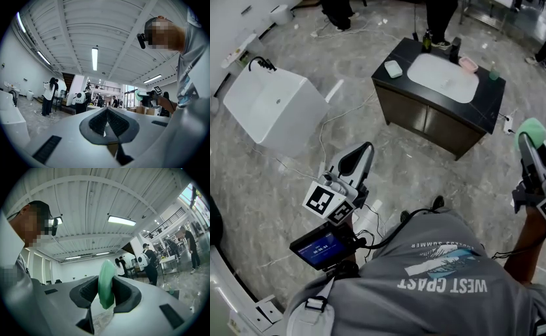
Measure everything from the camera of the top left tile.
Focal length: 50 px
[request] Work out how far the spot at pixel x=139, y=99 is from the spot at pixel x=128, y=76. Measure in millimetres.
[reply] Approx. 3028 mm.
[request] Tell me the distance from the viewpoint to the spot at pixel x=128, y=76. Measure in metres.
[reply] Approx. 3.031 m.
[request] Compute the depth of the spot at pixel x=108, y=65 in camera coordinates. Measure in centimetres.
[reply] Approx. 236.8 cm.
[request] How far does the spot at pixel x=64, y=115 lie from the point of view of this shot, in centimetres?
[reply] Approx. 193.0 cm.
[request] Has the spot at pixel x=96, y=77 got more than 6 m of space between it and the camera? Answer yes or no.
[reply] No.
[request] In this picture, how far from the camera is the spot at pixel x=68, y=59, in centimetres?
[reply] Approx. 215.8 cm.
